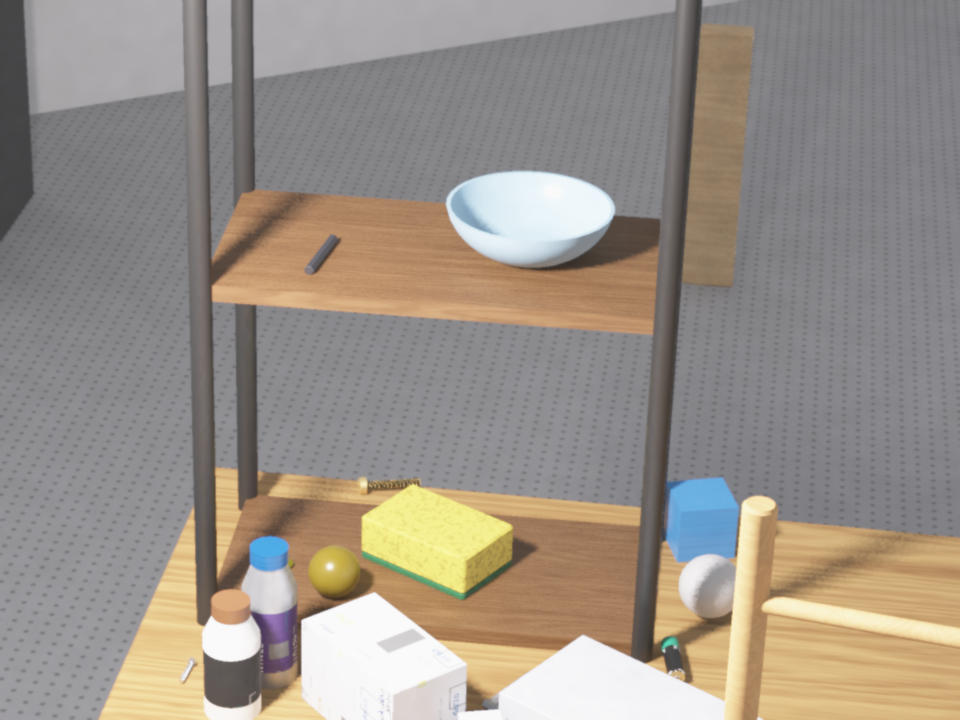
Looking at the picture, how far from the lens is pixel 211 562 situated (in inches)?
84.16

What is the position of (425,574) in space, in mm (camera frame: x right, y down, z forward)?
(-45, 179, 2200)

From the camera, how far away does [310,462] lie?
161.78 inches

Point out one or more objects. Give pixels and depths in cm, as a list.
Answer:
- bowl [530,217]: 213.4 cm

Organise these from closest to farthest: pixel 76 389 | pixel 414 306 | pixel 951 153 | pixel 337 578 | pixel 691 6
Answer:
pixel 691 6 < pixel 414 306 < pixel 337 578 < pixel 76 389 < pixel 951 153

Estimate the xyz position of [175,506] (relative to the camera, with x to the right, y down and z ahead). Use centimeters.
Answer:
(-45.9, 22.1, 398.0)

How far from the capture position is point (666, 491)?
229.5cm

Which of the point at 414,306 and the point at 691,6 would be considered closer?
the point at 691,6

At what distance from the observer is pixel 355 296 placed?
6.626 feet

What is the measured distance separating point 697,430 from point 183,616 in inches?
84.49

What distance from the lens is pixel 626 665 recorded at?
2.061 metres

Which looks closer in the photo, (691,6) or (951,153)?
(691,6)

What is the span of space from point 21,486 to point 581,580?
6.435ft

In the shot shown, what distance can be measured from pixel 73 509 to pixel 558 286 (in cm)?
205.1

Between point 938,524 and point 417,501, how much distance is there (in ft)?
6.278

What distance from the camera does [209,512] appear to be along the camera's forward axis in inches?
83.27

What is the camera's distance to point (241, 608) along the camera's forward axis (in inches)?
79.10

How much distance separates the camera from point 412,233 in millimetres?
2123
